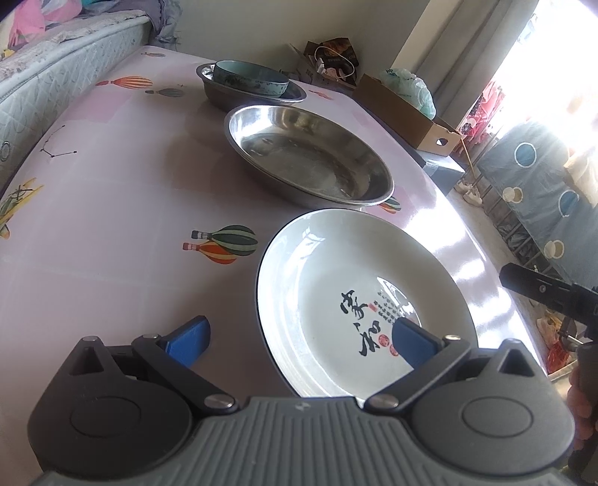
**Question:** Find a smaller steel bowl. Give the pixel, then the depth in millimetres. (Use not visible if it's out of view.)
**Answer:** (x=224, y=95), 309 millimetres

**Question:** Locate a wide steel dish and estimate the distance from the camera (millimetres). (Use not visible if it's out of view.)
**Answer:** (x=310, y=164), 320 millimetres

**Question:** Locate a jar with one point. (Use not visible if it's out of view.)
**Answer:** not visible

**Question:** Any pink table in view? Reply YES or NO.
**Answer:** YES

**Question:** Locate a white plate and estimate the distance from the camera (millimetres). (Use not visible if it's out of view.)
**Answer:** (x=347, y=284), 216 millimetres

